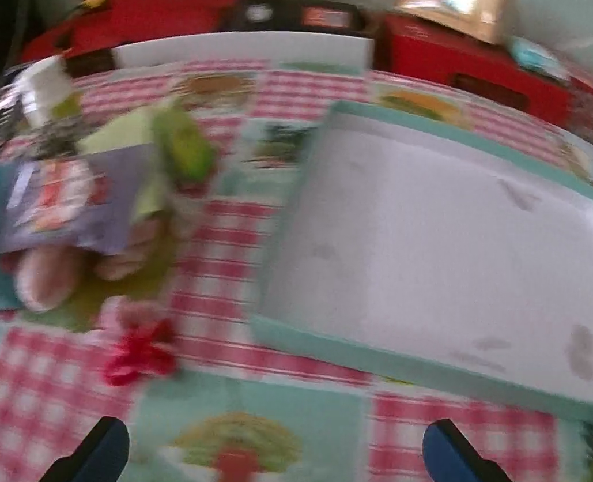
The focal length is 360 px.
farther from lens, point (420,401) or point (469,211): Point (469,211).
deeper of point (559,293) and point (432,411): Point (559,293).
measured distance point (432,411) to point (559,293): 14.9 cm.
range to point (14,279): 18.5 cm.
